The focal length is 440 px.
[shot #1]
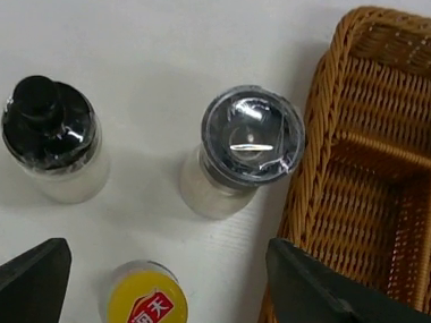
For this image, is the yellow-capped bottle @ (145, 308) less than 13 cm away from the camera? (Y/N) N
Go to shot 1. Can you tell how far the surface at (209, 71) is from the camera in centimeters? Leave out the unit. 41.7
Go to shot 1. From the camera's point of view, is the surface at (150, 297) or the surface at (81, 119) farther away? surface at (81, 119)
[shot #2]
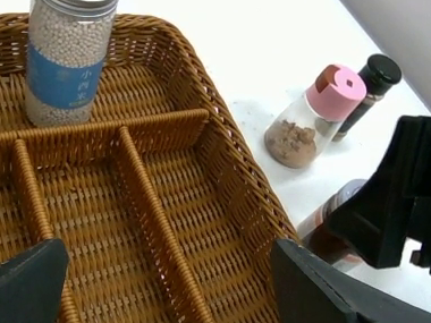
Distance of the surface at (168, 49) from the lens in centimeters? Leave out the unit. 45.7
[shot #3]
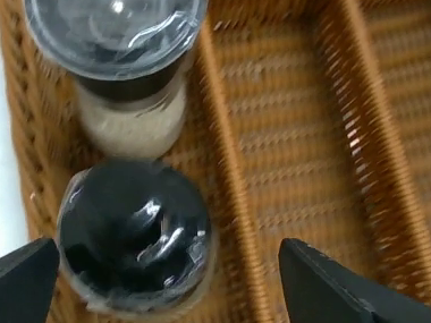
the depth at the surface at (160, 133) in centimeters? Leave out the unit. 24.0
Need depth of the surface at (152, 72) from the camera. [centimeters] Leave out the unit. 15.4
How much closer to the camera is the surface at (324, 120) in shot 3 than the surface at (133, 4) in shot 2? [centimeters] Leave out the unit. 26.7
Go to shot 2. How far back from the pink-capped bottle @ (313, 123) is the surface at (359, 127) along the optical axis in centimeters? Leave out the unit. 13.7
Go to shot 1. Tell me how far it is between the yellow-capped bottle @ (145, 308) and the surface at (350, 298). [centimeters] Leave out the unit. 10.3
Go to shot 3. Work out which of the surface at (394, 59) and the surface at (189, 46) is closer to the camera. surface at (189, 46)
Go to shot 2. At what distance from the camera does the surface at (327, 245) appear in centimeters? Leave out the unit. 36.8
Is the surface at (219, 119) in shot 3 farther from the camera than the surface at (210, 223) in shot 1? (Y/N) N
